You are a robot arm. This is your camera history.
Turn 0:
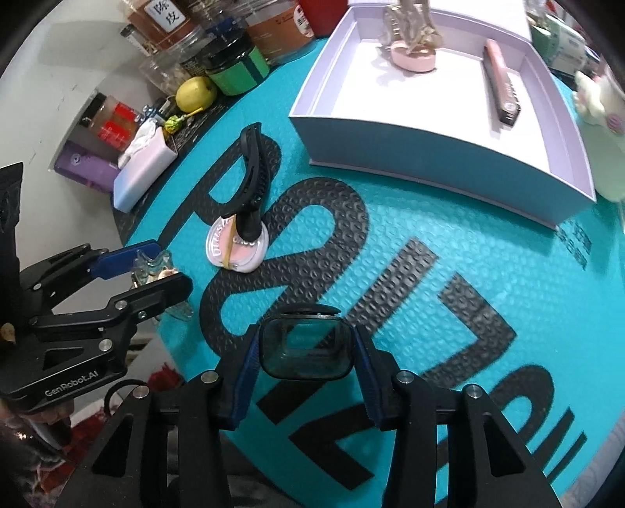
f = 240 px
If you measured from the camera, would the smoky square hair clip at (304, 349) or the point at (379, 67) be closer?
Of the smoky square hair clip at (304, 349) and the point at (379, 67), the lower depth value goes to the smoky square hair clip at (304, 349).

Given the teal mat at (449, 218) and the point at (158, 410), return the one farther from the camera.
Checking the teal mat at (449, 218) against the point at (158, 410), the farther from the camera turns out to be the teal mat at (449, 218).

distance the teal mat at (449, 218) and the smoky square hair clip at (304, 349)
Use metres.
The smoky square hair clip at (304, 349) lies at a distance from the teal mat at (449, 218) of about 0.132 m.

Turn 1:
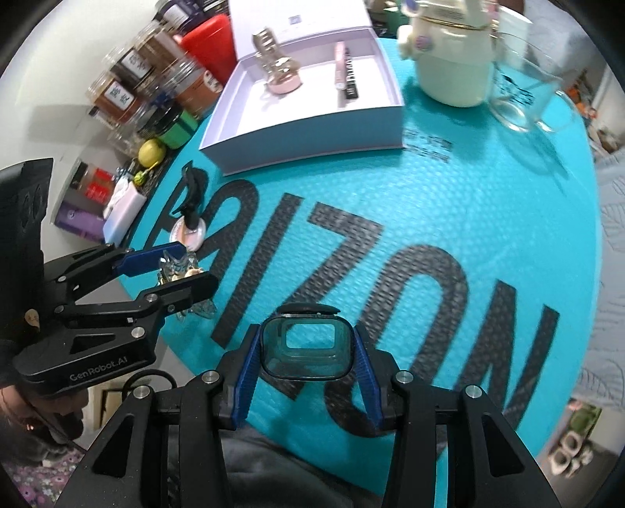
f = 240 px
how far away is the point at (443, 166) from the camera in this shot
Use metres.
Seen from the camera, the point at (443, 166) lies at a depth of 0.197 m.

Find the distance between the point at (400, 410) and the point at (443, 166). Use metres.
The Euclidean distance from the point at (400, 410) to the point at (443, 166) measures 0.224 m.

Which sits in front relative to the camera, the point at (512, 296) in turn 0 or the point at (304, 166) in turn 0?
Comparing the point at (512, 296) in turn 0 and the point at (304, 166) in turn 0, the smaller distance from the camera belongs to the point at (512, 296) in turn 0.

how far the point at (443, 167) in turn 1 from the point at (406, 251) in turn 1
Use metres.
The point at (406, 251) in turn 1 lies at a distance from the point at (443, 167) in turn 1 of about 0.099 m.

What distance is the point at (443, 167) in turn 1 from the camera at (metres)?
The point at (443, 167) in turn 1 is at a depth of 0.196 m.

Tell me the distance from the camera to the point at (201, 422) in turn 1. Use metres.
The distance between the lens and the point at (201, 422) in turn 1 is 0.053 m.

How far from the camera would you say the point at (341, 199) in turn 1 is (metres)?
The estimated depth of the point at (341, 199) in turn 1 from the camera is 0.223 m.

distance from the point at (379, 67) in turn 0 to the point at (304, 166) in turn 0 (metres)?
The point at (304, 166) in turn 0 lies at a distance from the point at (379, 67) in turn 0 of about 0.152 m.

